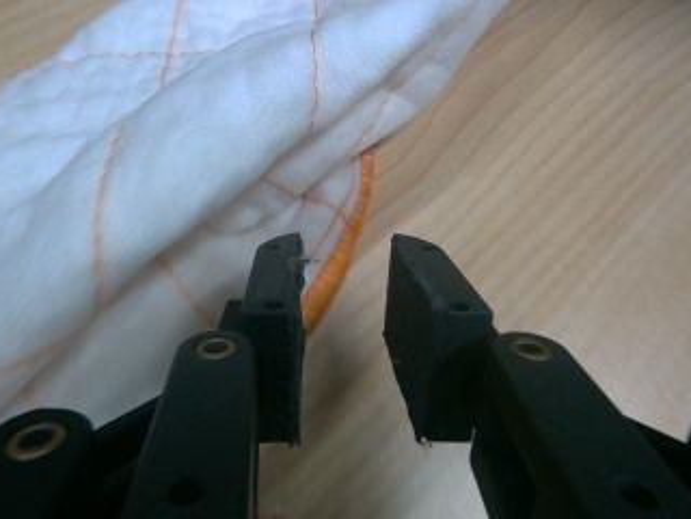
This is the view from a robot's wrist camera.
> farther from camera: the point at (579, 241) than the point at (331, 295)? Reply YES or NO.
YES
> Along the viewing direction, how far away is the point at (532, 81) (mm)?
Looks like 183 mm.
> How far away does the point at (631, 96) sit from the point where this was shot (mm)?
Around 186 mm.
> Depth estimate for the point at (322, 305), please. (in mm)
Somewhere near 128 mm.
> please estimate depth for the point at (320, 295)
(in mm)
128 mm or so.
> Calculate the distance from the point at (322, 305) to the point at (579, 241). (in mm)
About 83 mm.
